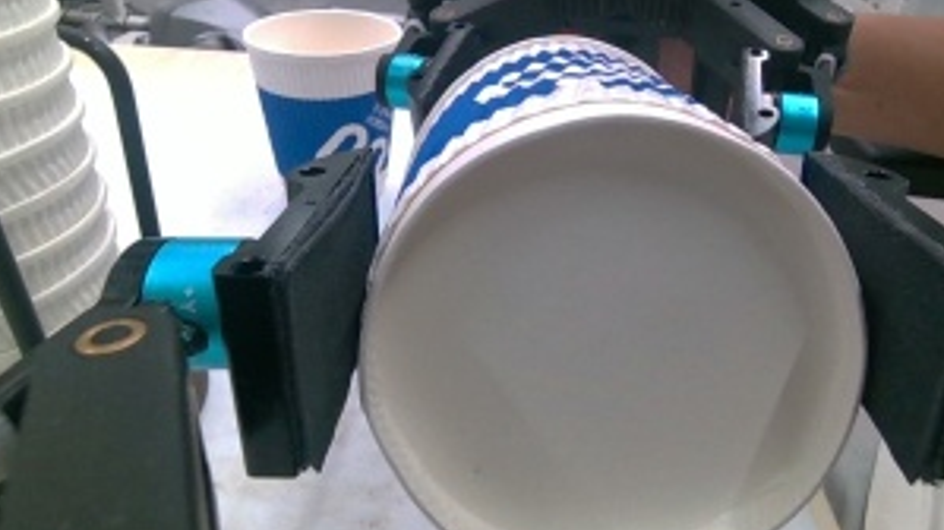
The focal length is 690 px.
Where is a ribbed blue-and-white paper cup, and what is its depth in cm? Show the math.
Position in the image: (614, 329)
Endpoints: (401, 199), (816, 487)
Size in pixels = sqrt((816 - 401)**2 + (487 - 199)**2) = 505 px
Physical size ~ 6.1 cm
Depth = focal length * physical size / size in pixels = 690 * 6.1 / 505 = 8.3 cm
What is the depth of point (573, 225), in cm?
8.0
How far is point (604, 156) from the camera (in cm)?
7.7
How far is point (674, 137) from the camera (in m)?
0.07
